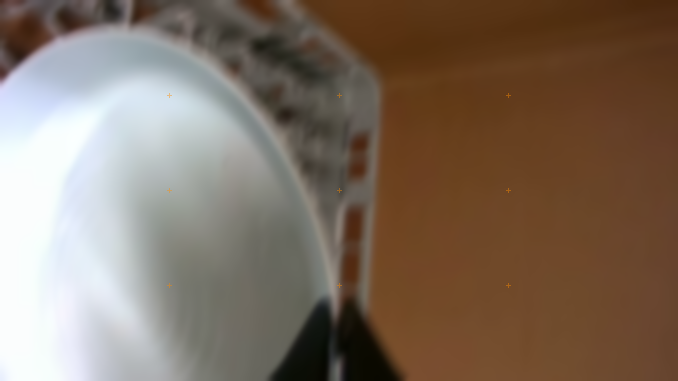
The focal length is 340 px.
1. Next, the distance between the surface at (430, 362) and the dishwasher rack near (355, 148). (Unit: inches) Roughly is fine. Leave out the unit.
14
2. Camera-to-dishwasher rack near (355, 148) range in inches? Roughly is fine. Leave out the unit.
17
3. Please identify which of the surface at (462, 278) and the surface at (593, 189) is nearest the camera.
surface at (593, 189)
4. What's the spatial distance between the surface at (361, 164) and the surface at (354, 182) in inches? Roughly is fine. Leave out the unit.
1
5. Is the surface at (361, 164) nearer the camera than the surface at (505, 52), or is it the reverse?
surface at (361, 164)
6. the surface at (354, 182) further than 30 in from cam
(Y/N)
N
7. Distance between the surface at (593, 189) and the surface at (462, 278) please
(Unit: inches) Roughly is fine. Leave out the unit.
9
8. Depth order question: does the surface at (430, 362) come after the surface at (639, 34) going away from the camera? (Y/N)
Y
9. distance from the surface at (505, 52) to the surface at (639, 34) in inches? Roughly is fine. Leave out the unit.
6
